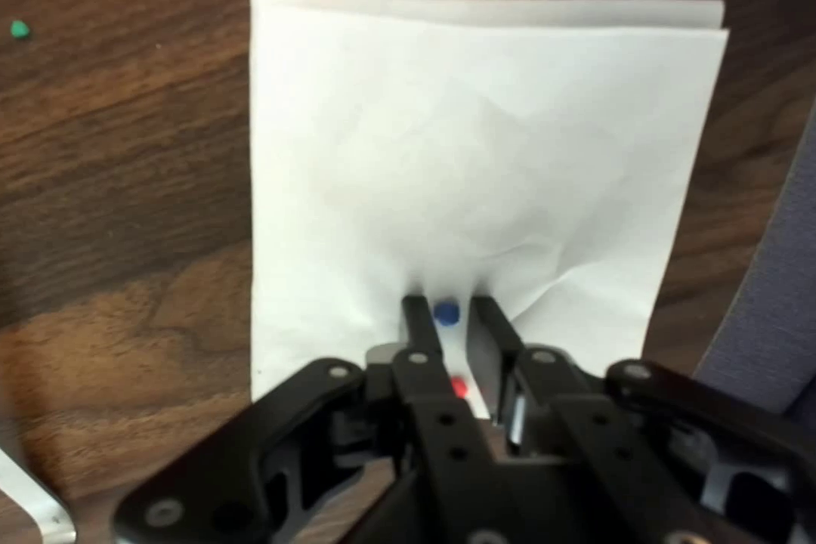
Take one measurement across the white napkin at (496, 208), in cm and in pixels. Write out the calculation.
Actual size: about 12.3 cm
Opposite edges: (252, 208), (681, 208)
Apparent size = 681 - 252 = 429 px
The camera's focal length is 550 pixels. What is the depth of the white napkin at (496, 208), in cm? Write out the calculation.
Depth = focal length * actual size / apparent size = 550 * 12.3 / 429 = 15.8 cm
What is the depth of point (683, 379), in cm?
11.7
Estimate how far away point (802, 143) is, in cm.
15.4
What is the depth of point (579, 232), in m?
0.16
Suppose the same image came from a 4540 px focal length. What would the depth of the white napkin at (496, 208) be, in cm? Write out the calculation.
Depth = focal length * actual size / apparent size = 4540 * 12.3 / 429 = 130.2 cm
